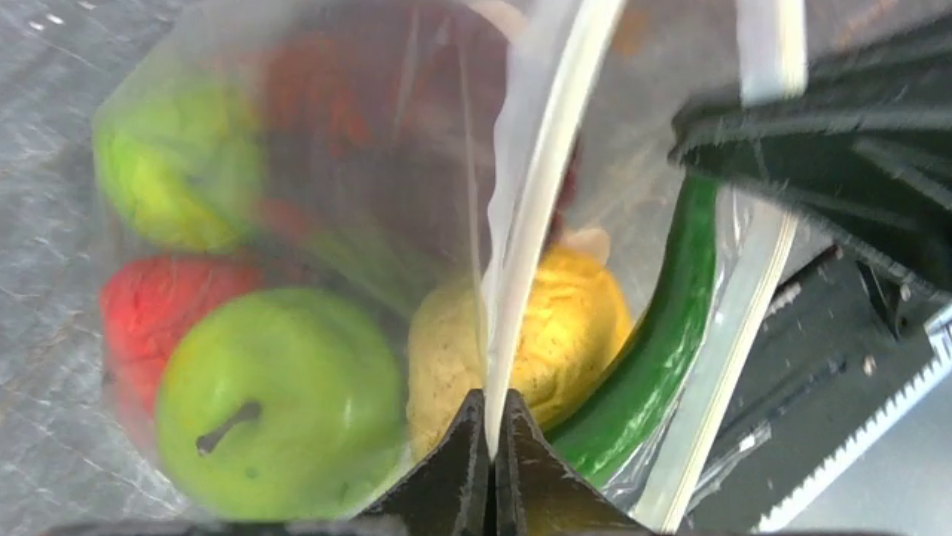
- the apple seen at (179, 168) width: 7.1 centimetres.
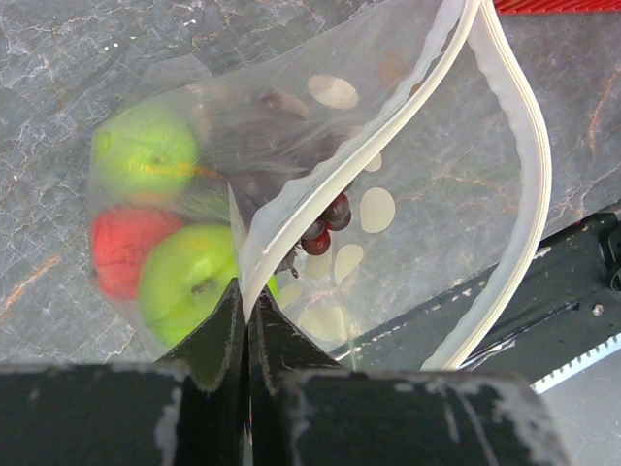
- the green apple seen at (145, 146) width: 7.2 centimetres.
